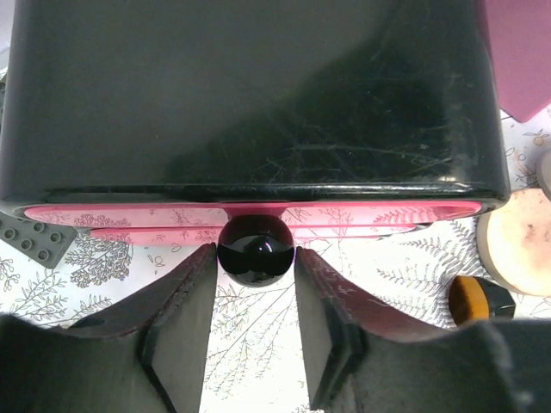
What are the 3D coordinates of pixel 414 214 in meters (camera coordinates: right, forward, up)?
(0.055, 0.149, -0.003)

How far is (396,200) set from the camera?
0.410 feet

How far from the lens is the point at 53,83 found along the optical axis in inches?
4.76

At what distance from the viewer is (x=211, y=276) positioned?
13.1 cm

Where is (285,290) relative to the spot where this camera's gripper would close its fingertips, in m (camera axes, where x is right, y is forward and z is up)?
(0.016, 0.146, -0.046)

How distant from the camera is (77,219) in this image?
141 millimetres

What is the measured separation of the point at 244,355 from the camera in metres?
0.28

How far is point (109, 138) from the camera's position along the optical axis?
0.12 m

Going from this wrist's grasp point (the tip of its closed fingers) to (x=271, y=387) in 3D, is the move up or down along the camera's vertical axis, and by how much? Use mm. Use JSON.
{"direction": "down", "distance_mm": 118}

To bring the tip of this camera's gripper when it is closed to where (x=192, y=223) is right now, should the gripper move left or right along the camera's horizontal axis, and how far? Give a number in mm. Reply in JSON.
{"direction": "left", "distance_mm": 28}

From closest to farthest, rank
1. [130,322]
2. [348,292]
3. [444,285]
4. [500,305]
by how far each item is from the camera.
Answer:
1. [130,322]
2. [348,292]
3. [500,305]
4. [444,285]

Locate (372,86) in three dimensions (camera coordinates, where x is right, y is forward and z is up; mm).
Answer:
(33, 127, 41)

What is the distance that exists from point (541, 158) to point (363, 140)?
0.28 metres

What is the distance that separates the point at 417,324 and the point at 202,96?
9.3 centimetres

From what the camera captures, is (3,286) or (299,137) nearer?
(299,137)

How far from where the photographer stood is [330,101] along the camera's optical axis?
125 millimetres

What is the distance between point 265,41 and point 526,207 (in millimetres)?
280

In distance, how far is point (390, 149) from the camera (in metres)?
0.12

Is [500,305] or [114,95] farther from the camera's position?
[500,305]

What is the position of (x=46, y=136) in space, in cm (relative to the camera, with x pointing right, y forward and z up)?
(-7.5, 11.8, 2.3)

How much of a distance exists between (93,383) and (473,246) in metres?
0.33

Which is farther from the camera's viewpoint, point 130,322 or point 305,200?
point 305,200

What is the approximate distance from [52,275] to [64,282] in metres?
0.01

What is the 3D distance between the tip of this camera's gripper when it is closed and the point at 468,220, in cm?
23.8

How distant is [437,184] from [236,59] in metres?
0.08

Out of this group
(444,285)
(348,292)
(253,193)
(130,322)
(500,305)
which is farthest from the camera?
(444,285)

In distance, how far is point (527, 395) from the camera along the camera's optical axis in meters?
0.03
